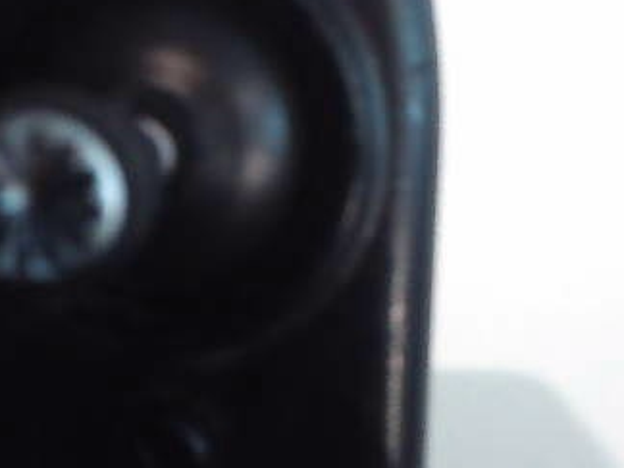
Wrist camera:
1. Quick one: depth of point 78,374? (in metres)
Point 78,374 sits about 0.065 metres away.
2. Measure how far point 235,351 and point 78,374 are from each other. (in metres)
The distance is about 0.012 metres.
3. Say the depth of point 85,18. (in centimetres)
About 6.0 centimetres from the camera.
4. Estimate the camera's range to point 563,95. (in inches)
Somewhere near 4.1 inches.
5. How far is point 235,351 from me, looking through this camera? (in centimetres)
Depth: 6.4 centimetres.
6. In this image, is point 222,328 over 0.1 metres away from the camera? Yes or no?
no
